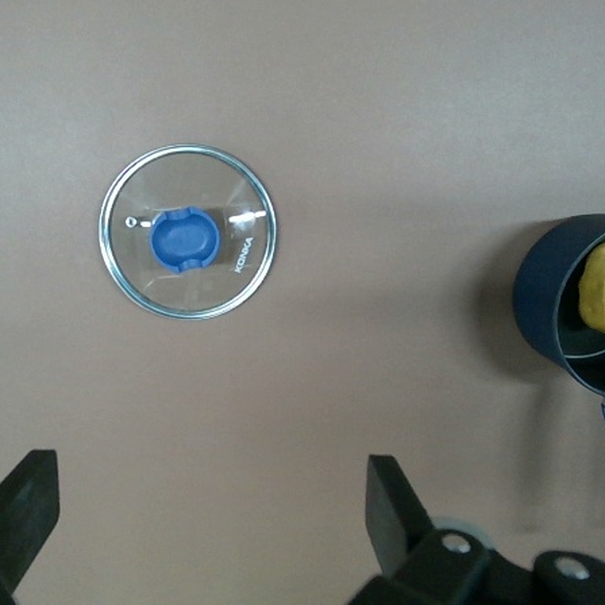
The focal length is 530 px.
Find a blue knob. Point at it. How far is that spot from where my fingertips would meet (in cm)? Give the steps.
Where the fingertips would meet: pixel (213, 484), depth ≈ 16.4 cm
Blue knob: pixel (185, 237), depth ≈ 46.1 cm
Ahead = object depth - fingertip depth = 46.1 - 16.4 = 29.7 cm
Right of the fingertips ≈ -4.3 cm
Down from the fingertips ≈ -10.6 cm
Straight-line distance = √(ahead² + right² + down²) = √(29.7² + (-4.3)² + (-10.6)²) = 31.8 cm
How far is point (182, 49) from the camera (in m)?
0.49
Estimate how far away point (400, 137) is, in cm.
50.8
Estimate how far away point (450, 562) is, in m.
0.10
